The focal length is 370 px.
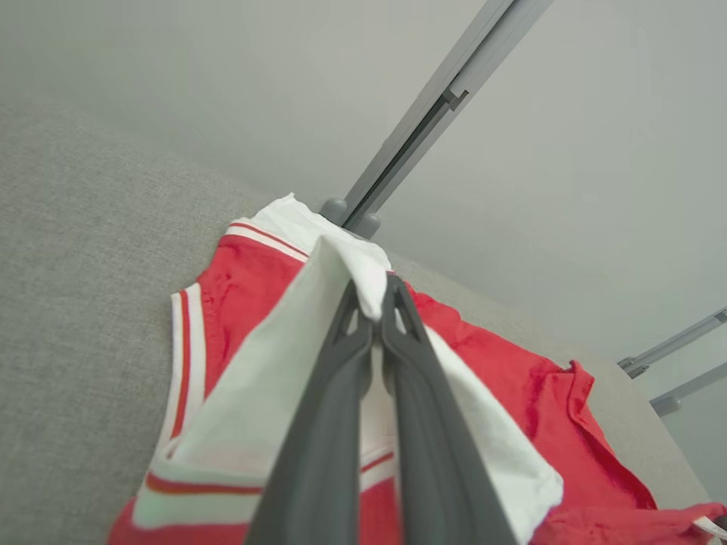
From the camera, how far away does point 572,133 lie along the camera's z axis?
60.3 cm

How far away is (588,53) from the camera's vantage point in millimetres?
517

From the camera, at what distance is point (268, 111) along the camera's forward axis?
1.821ft

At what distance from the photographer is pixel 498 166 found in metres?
0.64

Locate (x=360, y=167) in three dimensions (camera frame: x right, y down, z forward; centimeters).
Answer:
(-0.2, -18.0, 62.8)

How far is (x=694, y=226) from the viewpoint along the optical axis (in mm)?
750

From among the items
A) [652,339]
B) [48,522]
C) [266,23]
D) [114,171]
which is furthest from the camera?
[652,339]

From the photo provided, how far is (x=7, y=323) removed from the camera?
16.4 centimetres

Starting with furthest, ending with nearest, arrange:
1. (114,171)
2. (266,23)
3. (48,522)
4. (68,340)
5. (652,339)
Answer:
(652,339), (266,23), (114,171), (68,340), (48,522)

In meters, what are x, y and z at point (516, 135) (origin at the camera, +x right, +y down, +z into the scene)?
(0.260, -0.234, 0.603)

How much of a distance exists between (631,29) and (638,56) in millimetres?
44

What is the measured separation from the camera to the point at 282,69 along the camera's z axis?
515 millimetres

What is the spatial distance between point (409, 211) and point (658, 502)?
541 mm

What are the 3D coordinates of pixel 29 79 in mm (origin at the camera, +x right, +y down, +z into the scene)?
(-457, -264, 505)

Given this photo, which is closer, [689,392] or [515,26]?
[515,26]

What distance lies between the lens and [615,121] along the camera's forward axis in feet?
1.94

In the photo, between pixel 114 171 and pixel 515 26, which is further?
pixel 515 26

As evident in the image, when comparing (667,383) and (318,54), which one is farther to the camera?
(667,383)

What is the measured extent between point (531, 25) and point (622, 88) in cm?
19.9

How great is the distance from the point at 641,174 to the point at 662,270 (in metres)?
0.32

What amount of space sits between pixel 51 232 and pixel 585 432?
1.450 ft

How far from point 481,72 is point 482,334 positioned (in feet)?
1.33

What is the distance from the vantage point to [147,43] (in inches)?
19.12
